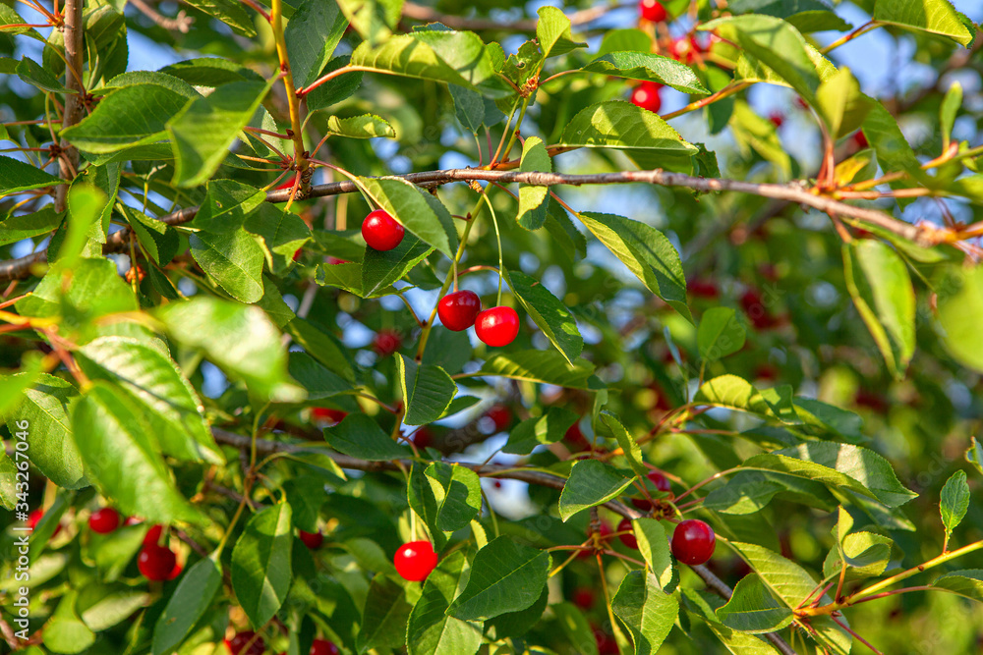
The distance between the camera and the green leaf at (838,468) comes out to thirty-four centimetres.
The picture puts the point at (152,557) at a depth of forty-three centimetres.
The green leaf at (838,468) lies at a distance from the point at (875,257) of about thirteen centimetres.
The distance from the point at (152,557) to the point at (22,227) is nineteen centimetres.
Of the point at (22,227) and the point at (133,440), the one sitting further away is the point at (22,227).
The camera sees the point at (875,257) at a depth of twenty-four centimetres.
